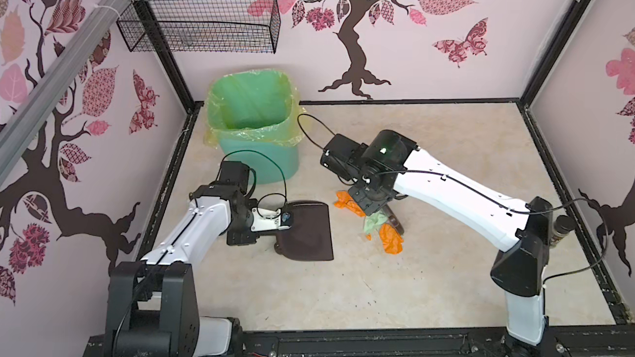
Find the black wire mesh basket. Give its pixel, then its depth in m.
(214, 15), 0.964 m
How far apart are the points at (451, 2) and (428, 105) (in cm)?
34.9
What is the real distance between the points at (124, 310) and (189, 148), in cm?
74.3
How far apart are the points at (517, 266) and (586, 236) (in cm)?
68.0
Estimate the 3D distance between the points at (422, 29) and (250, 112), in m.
0.570
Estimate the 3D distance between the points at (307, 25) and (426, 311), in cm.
82.5
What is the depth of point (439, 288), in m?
0.852
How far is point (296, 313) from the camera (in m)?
0.818
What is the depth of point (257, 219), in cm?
79.1
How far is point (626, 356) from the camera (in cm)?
75.4
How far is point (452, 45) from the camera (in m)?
1.127
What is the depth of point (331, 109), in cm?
121.6
